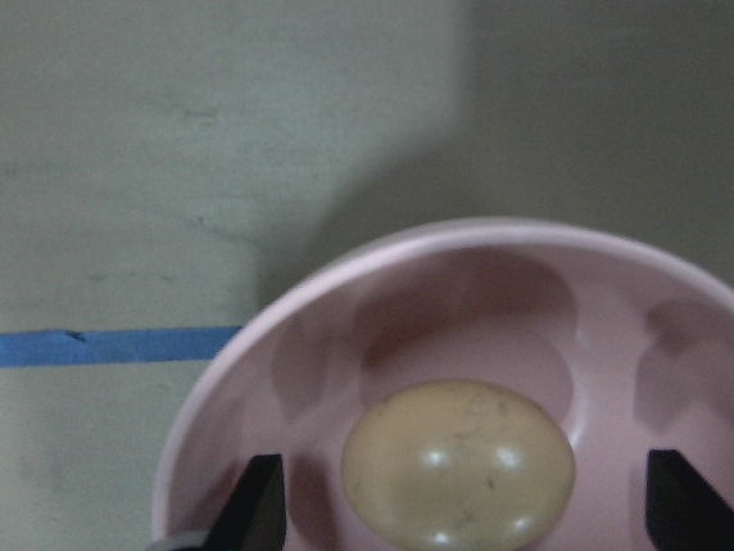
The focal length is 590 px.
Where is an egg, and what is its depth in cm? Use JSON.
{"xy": [460, 469], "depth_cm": 12.5}
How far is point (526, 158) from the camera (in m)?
0.153
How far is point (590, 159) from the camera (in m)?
0.154
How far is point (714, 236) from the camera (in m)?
0.163
